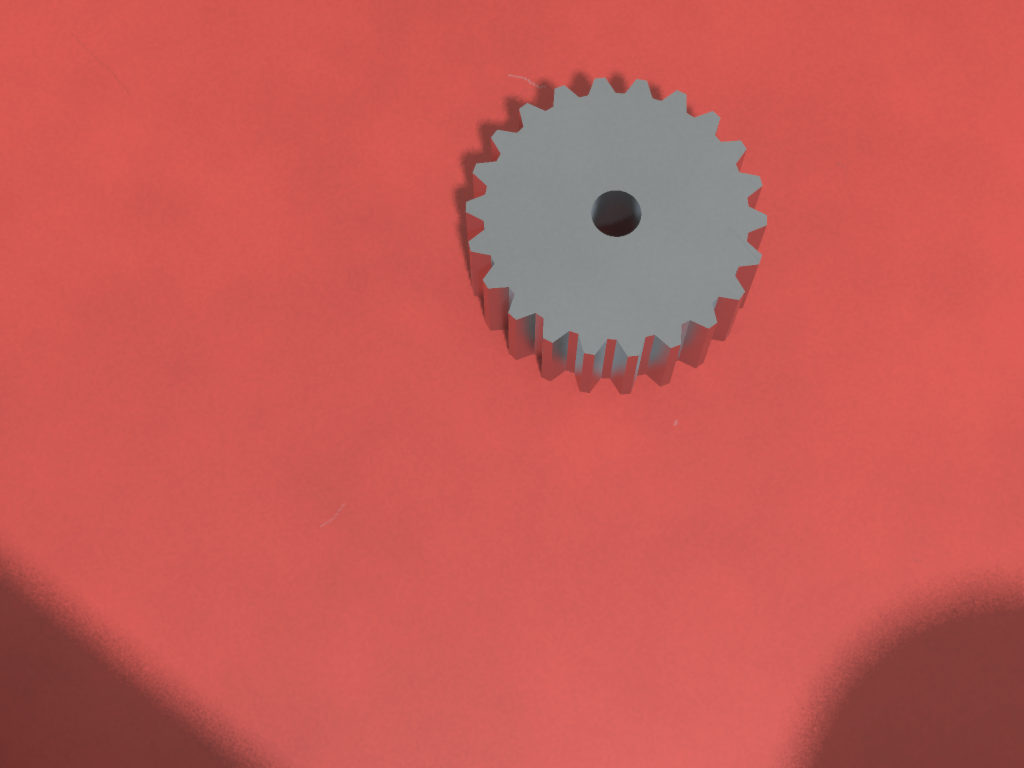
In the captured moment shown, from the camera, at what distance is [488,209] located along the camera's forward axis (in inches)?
11.81

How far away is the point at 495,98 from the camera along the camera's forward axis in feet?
1.086

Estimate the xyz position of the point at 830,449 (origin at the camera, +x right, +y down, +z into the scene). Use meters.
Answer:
(0.057, 0.012, 0.310)

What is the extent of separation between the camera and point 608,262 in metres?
0.297

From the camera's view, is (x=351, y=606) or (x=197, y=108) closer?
(x=351, y=606)

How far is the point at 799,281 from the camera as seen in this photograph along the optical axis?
0.320 metres

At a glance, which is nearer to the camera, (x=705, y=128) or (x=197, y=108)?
(x=705, y=128)

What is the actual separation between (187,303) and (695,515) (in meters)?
0.101

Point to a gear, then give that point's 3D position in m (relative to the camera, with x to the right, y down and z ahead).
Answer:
(617,190), at (0.018, -0.034, 0.301)

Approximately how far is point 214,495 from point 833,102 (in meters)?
0.138

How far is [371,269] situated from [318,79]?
41 mm

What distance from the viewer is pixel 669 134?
0.998 ft

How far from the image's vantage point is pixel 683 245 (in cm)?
29.8

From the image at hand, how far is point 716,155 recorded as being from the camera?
11.93 inches

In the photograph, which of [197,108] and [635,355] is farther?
[197,108]

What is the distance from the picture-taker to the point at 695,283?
0.296m

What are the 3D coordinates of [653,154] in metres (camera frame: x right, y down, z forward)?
(0.025, -0.040, 0.303)
